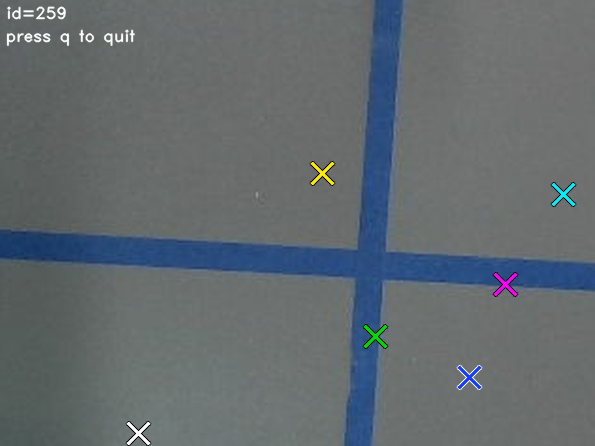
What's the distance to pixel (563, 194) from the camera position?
Around 0.323 m
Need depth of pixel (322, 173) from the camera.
Around 0.309 m
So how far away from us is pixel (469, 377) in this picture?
Around 0.324 m
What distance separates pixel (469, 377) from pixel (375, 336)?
Around 0.037 m
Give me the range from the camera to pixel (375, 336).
Around 0.317 m
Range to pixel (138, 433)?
Around 0.307 m
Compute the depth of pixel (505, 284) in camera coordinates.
Around 0.323 m
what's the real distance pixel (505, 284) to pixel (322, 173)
Around 0.077 m
